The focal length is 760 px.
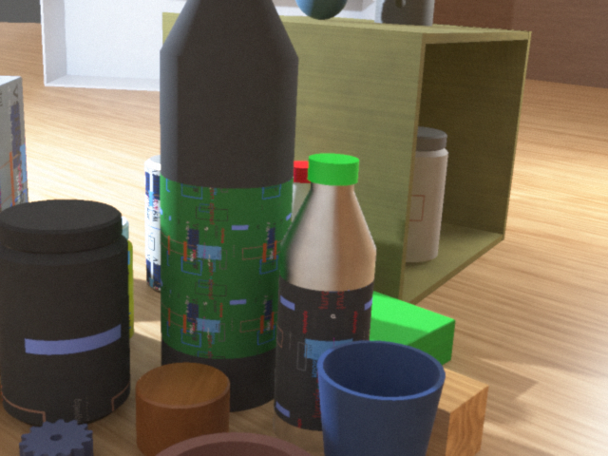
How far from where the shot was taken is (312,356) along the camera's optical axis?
1.500ft

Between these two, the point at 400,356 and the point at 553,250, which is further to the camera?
the point at 553,250

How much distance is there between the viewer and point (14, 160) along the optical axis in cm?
57.3

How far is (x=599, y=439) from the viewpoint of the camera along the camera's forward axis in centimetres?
50.2

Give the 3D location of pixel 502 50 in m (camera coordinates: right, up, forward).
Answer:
(0.229, 0.205, 0.875)

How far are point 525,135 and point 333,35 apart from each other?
1.18 metres

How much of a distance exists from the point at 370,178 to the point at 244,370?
227 millimetres

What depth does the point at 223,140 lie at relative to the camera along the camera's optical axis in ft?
1.52

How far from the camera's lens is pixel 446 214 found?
958 mm

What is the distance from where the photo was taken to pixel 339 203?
1.457ft

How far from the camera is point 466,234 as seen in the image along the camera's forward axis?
36.11 inches

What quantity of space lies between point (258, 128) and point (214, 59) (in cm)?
4.9

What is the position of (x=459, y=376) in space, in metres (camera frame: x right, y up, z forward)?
(0.098, -0.094, 0.479)

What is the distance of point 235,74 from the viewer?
451 millimetres

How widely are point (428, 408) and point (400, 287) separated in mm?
288

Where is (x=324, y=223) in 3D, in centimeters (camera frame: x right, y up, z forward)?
(1.2, 0.2, 44.2)

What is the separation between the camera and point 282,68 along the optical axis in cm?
46.6

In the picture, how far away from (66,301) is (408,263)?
41.5 cm
